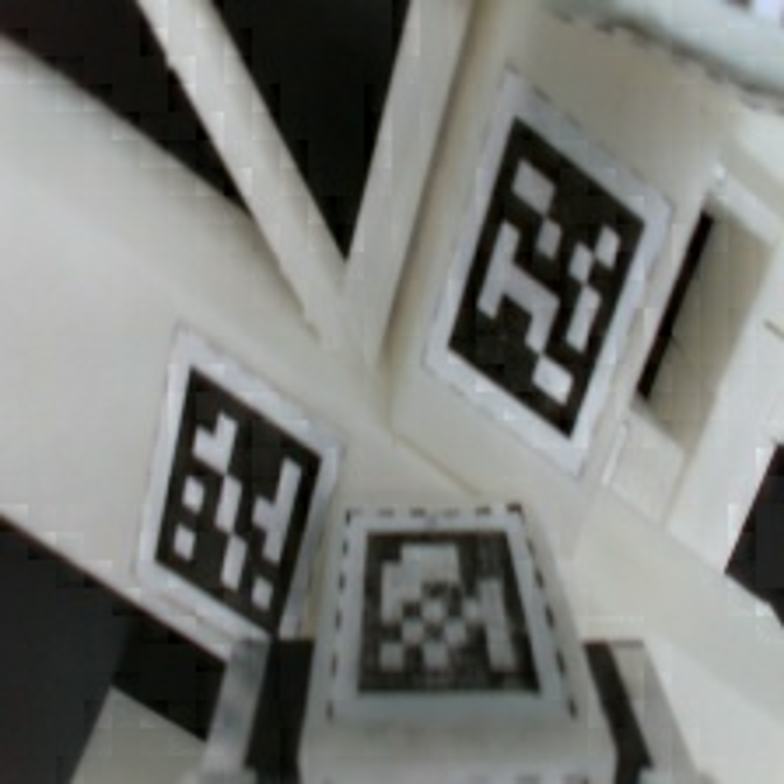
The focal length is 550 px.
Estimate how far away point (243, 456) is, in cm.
8.0
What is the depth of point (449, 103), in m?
0.077
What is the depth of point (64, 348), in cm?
7.7
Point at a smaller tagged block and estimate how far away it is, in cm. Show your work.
Position in the image: (239, 488)
Edge pixels: (154, 472), (322, 509)
Span in the image = sqrt((322 - 154)**2 + (509 - 472)**2) = 172 px
Physical span ~ 2.4 cm
Distance = focal length * physical span / span in the image = 550 * 2.4 / 172 = 7.7 cm
